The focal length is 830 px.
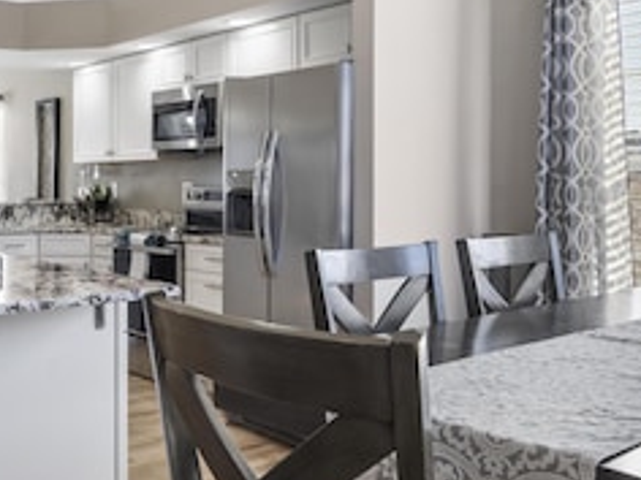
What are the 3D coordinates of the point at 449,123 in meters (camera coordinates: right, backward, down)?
(0.55, -3.93, -0.54)

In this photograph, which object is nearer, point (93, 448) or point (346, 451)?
point (346, 451)

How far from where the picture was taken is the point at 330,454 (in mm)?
956

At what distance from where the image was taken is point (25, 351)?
2.54 meters

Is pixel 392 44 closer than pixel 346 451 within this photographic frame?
No

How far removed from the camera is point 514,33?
4050 millimetres

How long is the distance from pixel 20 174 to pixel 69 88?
1.00m

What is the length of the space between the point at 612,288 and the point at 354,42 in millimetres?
1470

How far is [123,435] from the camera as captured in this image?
2867 millimetres

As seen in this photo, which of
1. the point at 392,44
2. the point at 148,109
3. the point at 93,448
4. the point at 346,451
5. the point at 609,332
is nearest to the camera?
the point at 346,451

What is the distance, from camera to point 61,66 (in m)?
6.17

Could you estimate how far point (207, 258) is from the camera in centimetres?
473

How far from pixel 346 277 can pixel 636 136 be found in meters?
2.29

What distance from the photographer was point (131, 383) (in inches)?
198

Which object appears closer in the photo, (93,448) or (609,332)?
(609,332)

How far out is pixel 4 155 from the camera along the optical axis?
768 centimetres

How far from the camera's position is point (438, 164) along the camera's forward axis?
12.8 ft

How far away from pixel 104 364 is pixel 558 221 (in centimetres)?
202

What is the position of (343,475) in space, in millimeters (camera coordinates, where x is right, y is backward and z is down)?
(17, -960, 257)

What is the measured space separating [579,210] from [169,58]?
9.07 feet

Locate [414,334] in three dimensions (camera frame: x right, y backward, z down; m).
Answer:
(0.09, -0.87, 0.09)

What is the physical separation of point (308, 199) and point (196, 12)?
1.45 metres

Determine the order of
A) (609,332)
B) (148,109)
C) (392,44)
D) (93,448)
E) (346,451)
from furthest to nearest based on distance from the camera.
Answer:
(148,109) > (392,44) > (93,448) > (609,332) > (346,451)
